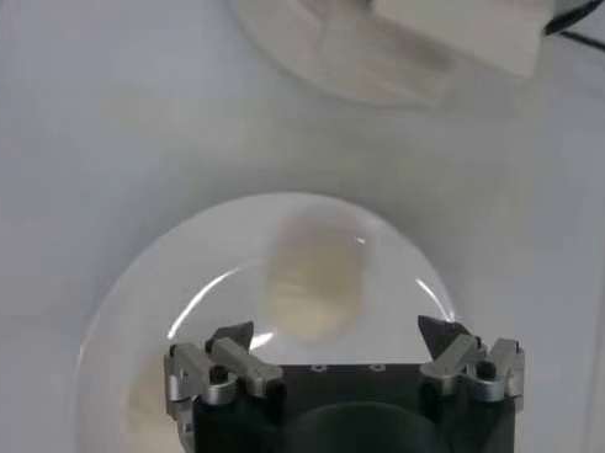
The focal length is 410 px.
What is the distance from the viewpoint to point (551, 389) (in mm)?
397

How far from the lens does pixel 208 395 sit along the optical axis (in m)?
0.142

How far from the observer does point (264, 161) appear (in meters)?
0.339

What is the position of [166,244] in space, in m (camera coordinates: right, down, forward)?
(-0.097, 0.013, 0.297)

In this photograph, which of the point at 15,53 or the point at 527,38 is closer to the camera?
the point at 527,38

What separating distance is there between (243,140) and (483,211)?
236 mm

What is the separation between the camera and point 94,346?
28.7cm

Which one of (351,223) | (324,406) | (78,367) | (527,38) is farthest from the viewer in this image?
(351,223)

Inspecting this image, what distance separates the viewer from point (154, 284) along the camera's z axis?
30.1cm

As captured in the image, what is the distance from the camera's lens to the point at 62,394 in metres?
0.297

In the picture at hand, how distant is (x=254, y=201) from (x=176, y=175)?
67 millimetres

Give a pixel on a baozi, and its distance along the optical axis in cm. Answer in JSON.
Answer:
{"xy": [314, 283], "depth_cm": 33.9}

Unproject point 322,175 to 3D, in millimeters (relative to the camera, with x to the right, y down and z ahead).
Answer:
(17, -44, 350)

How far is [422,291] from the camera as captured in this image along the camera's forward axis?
34.9cm

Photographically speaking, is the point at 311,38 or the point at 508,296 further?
the point at 508,296

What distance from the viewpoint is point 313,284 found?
13.33 inches

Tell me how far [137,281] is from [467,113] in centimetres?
32.7

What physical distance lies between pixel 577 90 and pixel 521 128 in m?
0.086
